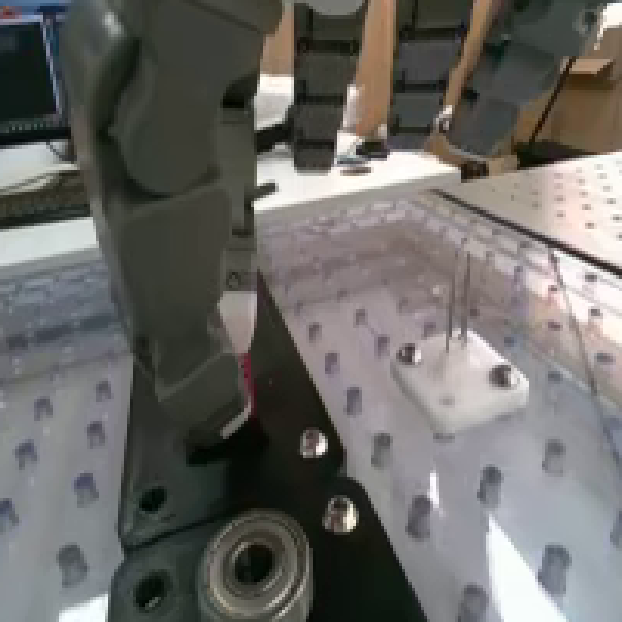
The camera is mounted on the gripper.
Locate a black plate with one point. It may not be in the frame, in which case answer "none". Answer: <369, 552>
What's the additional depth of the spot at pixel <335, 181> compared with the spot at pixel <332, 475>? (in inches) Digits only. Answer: 24.0
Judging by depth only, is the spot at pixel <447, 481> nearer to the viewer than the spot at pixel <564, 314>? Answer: Yes
